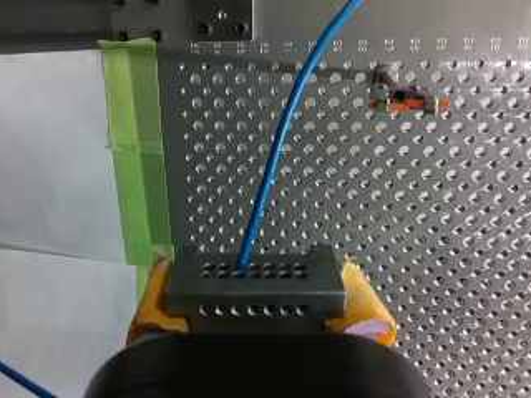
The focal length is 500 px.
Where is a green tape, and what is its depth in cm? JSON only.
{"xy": [130, 62], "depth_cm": 44.0}
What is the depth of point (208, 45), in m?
0.424
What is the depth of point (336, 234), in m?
0.462
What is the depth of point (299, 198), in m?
0.456
